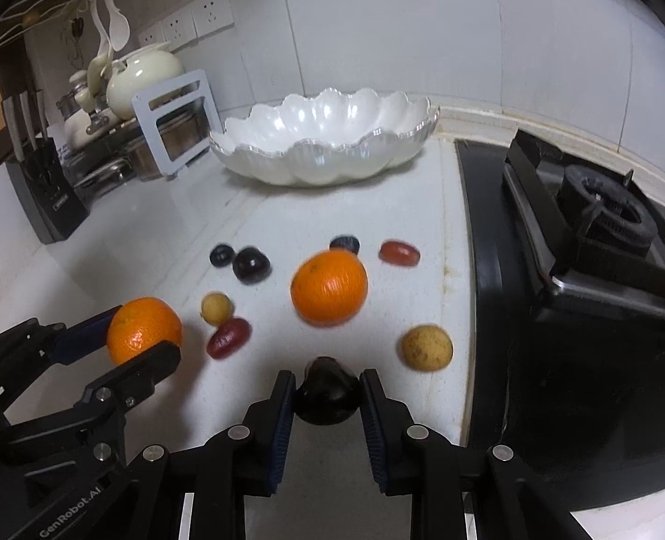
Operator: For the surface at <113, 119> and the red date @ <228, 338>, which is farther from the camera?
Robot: the surface at <113, 119>
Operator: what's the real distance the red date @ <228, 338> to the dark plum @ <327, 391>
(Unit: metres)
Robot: 0.086 meters
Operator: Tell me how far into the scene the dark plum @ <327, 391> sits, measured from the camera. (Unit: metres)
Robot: 0.104 meters
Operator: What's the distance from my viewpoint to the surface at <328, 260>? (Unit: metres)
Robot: 0.164 meters
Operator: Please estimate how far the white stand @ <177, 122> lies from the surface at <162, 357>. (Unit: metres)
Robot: 0.478 meters
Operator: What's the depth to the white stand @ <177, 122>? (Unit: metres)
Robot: 0.417 meters
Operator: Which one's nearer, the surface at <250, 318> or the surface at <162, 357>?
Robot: the surface at <162, 357>
